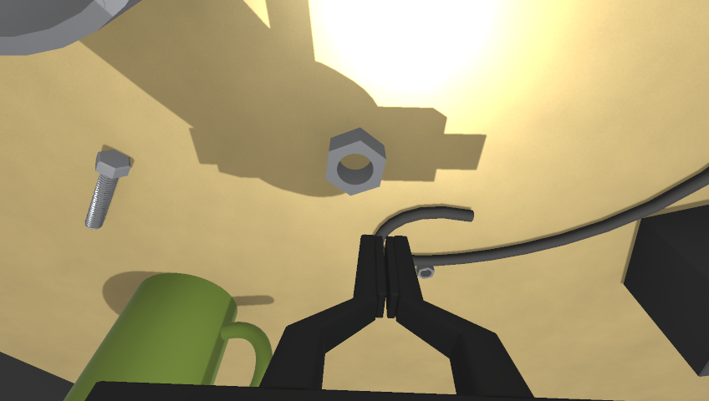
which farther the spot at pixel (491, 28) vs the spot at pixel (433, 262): The spot at pixel (433, 262)
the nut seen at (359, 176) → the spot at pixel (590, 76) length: 10.6 cm
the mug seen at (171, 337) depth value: 18.0 cm
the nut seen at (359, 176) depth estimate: 15.6 cm
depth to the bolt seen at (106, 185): 15.7 cm
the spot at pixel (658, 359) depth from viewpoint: 27.4 cm
